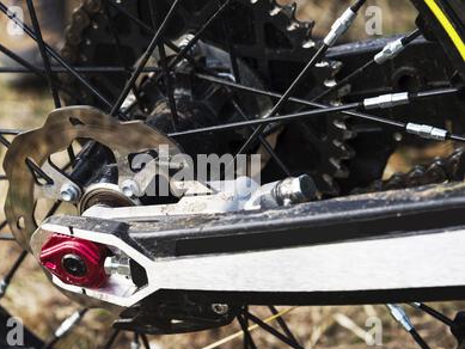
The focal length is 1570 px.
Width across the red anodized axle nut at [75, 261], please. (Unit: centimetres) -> 4.7 cm.
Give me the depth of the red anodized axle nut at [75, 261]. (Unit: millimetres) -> 1591 mm.
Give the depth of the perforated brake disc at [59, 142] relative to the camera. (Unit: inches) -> 64.6 in.
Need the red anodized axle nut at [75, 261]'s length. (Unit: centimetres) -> 7.3 cm.
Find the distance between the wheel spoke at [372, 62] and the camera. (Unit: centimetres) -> 168.1 cm.
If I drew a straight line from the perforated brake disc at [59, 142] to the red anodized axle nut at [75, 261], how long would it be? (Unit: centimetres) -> 13.3 cm.
